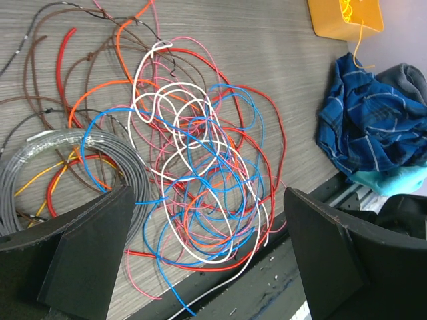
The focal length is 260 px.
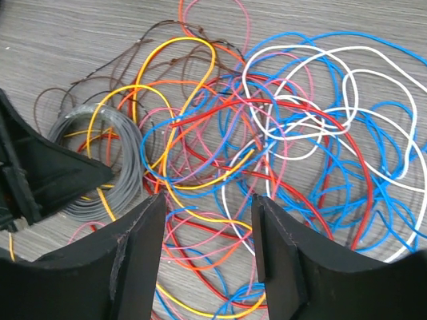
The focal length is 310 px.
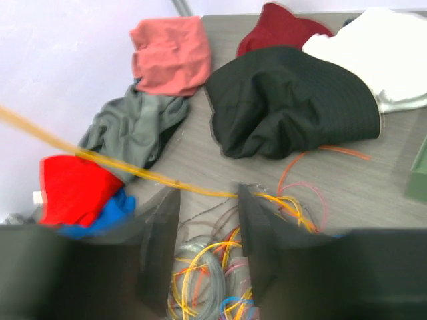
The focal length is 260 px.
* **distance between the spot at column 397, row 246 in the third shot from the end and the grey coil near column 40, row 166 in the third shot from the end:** 0.238 m.
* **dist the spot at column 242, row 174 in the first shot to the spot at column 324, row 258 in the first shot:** 0.256 m.
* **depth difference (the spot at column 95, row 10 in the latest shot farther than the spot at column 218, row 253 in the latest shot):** 0.257 m.
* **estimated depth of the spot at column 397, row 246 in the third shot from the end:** 0.063 m.
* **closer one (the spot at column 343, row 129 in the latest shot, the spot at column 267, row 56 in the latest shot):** The spot at column 343, row 129 in the latest shot.
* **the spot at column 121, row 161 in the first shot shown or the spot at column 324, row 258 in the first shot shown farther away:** The spot at column 121, row 161 in the first shot shown.
